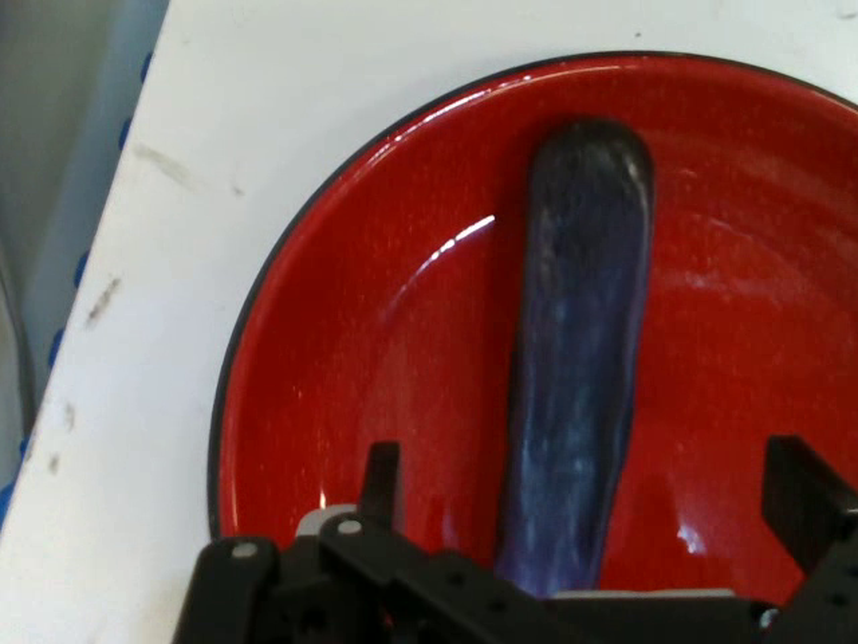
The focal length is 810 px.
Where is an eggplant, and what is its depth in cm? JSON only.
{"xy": [583, 334], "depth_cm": 22.4}
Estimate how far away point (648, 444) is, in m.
0.250
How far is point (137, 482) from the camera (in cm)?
25.6
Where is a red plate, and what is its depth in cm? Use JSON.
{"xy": [361, 376], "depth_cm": 25.7}
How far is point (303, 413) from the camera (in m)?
0.247
